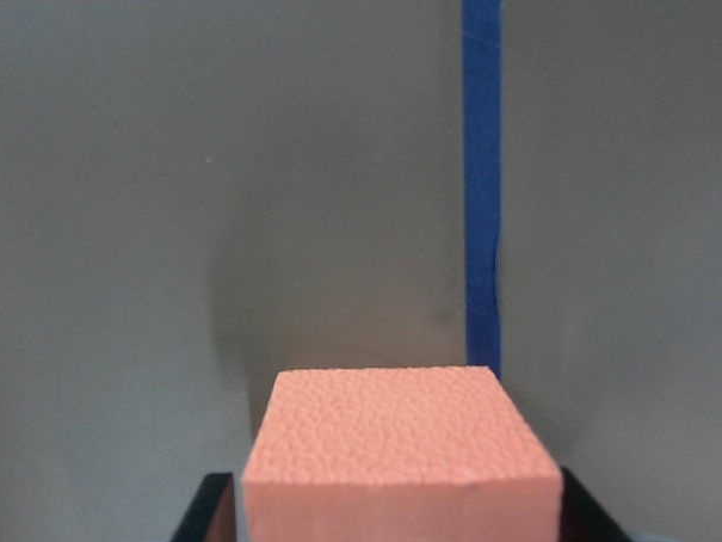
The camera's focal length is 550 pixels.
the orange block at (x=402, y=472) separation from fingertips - 6.0 cm
